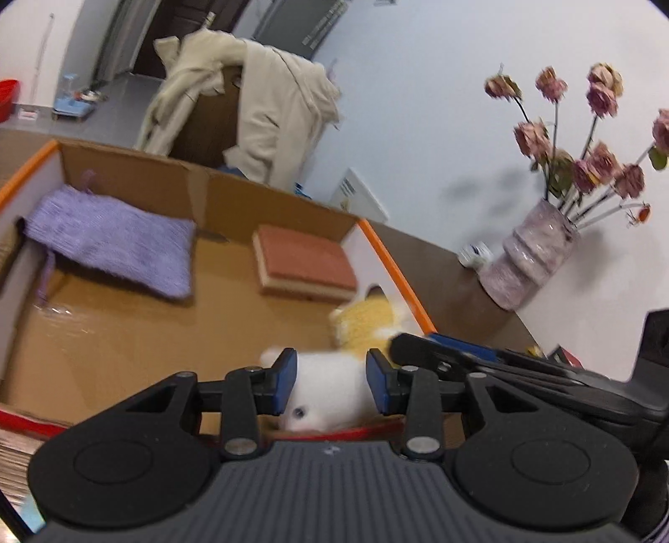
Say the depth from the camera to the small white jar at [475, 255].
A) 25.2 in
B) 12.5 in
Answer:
A
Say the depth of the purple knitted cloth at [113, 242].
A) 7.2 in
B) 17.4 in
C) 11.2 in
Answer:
A
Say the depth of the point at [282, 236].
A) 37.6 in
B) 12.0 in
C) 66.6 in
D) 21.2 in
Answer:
B
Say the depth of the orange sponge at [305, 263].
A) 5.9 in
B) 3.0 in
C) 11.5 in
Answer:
C
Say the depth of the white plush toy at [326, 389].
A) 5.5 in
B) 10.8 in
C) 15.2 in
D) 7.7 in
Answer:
A
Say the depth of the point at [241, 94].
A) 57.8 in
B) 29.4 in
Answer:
B
